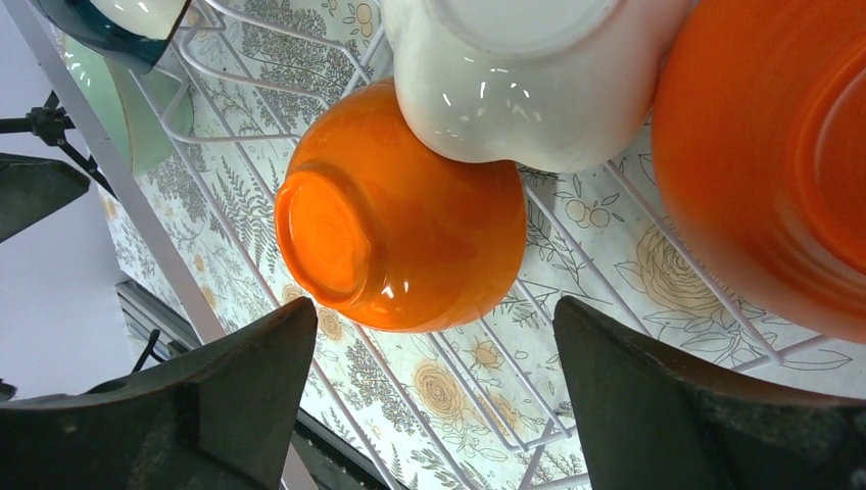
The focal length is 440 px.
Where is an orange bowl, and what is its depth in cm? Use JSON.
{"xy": [401, 219], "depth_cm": 14.9}
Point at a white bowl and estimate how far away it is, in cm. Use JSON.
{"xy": [524, 76], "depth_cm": 11.8}
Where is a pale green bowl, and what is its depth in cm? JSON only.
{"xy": [145, 137], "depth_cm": 32.6}
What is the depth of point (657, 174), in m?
0.128
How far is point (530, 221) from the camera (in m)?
0.203
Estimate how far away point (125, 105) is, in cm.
30.5
